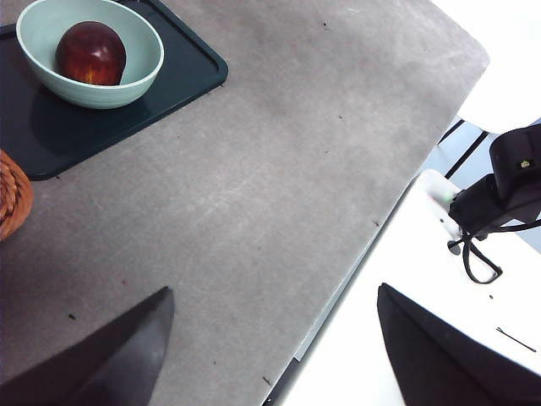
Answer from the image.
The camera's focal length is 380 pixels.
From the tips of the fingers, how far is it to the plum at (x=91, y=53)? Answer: Around 12.5 in
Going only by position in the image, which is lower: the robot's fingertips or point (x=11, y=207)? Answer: The robot's fingertips
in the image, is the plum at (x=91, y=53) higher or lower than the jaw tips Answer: Higher
